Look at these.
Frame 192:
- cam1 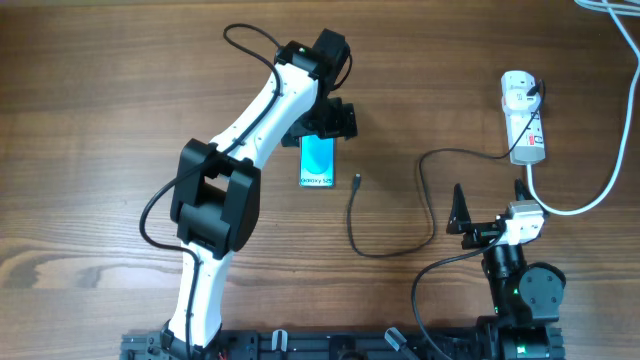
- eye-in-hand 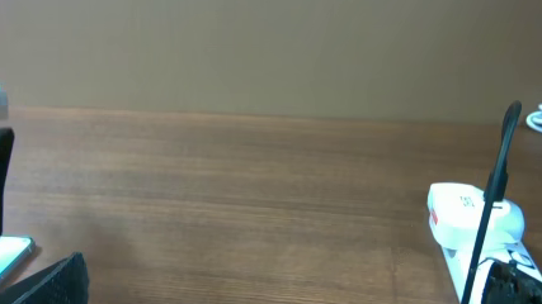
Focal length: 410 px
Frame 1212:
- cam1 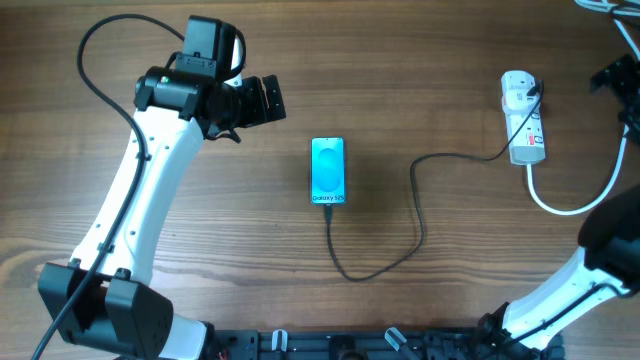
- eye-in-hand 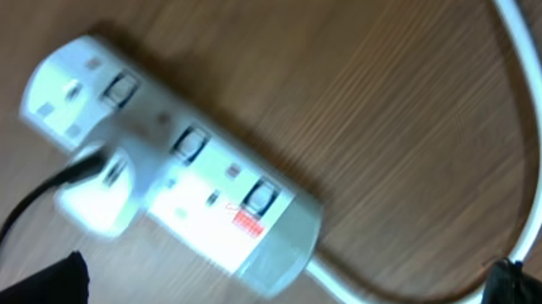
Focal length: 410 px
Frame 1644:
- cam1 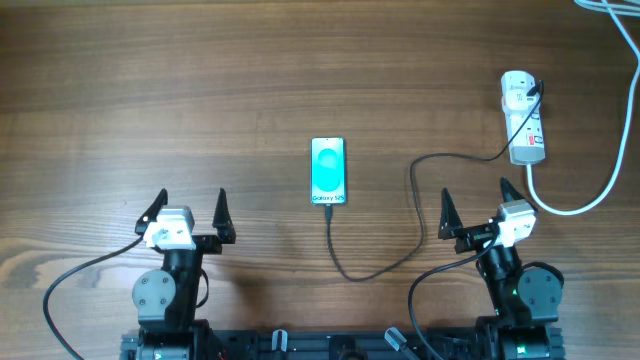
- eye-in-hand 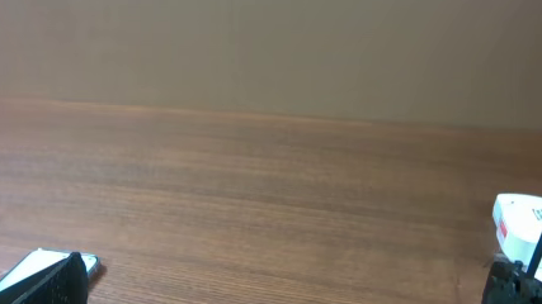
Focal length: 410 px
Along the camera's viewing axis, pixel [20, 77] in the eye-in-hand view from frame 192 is 0.66 m out.
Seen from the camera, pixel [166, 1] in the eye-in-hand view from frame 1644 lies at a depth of 0.61 m.
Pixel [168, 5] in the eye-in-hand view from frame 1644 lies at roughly 0.61 m from the camera.
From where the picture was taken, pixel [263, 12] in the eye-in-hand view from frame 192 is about 0.57 m away.
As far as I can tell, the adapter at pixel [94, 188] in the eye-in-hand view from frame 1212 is 0.23 m from the camera.
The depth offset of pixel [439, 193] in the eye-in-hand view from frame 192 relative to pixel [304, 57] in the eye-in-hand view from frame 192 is -0.22 m.
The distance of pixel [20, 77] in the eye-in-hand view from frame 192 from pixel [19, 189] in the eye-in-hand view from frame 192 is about 0.28 m.
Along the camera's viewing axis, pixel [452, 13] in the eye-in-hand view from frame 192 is 0.54 m out.
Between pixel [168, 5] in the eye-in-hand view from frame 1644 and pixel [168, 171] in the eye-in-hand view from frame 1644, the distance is 0.26 m.
